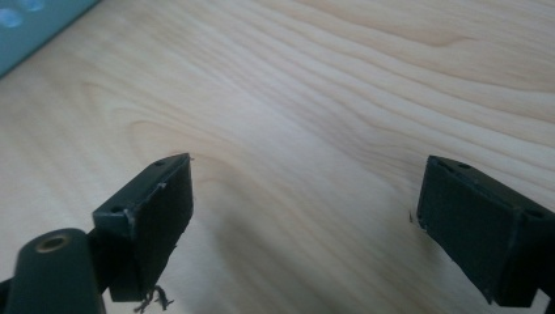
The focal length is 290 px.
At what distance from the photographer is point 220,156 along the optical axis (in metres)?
0.125

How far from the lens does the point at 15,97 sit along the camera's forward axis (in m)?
0.159

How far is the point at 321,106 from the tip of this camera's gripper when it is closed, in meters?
0.035

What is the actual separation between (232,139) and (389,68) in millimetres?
80

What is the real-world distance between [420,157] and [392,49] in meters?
0.058

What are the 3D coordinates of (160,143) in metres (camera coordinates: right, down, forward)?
(-0.054, -0.006, 0.132)

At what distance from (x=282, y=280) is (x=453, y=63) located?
4.75 inches

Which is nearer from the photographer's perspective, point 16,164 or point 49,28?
point 16,164

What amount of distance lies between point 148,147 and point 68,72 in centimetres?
8.0

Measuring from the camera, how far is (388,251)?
0.325 ft

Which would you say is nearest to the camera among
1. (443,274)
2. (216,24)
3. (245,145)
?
(443,274)

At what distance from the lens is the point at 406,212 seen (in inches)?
4.10

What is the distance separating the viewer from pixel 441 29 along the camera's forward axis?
5.46 inches

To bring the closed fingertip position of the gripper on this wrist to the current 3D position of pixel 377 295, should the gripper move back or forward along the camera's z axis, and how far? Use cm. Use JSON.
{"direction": "back", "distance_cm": 1.8}

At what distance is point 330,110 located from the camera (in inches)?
5.01

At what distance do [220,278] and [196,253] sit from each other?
13mm

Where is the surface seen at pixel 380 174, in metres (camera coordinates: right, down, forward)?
(0.040, 0.007, 0.111)

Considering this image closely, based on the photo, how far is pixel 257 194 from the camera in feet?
0.377

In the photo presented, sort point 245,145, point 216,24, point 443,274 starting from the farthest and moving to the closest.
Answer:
point 216,24 → point 245,145 → point 443,274

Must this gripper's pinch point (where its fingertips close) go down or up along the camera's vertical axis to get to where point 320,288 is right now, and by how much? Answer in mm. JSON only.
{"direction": "down", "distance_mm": 39}

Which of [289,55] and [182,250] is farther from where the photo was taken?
[289,55]

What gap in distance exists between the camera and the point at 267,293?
0.099 metres

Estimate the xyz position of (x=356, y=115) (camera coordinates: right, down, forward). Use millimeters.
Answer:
(35, -18, 124)

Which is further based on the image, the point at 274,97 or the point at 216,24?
the point at 216,24

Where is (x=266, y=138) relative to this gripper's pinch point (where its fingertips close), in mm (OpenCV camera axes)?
(-14, -15, 13)

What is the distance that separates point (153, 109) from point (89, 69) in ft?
0.181

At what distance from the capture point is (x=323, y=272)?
0.099 meters
